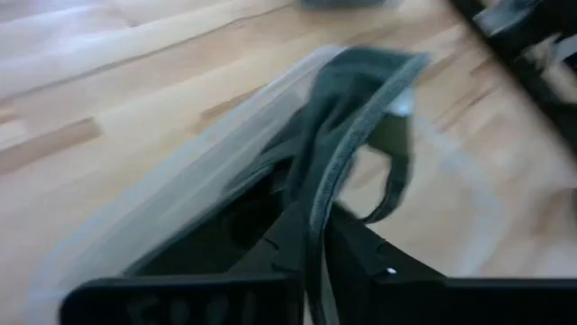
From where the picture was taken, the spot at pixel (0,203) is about 247mm away.
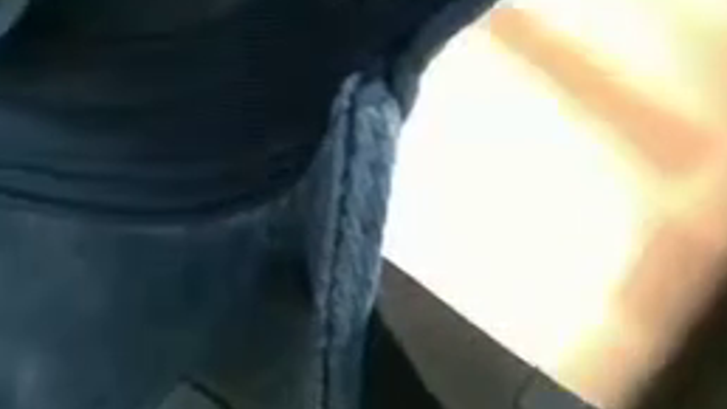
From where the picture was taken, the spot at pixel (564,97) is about 190mm away.
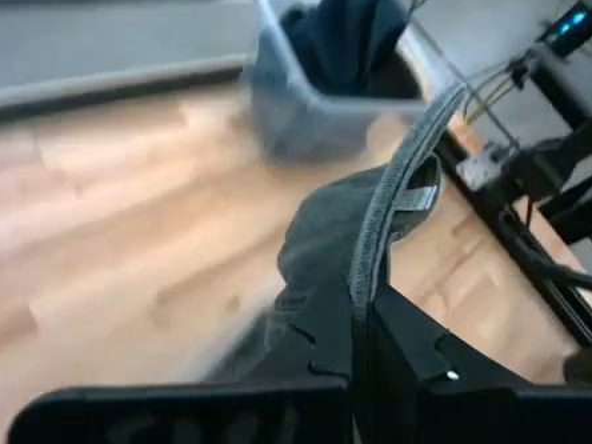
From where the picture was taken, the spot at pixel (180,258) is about 476mm away.
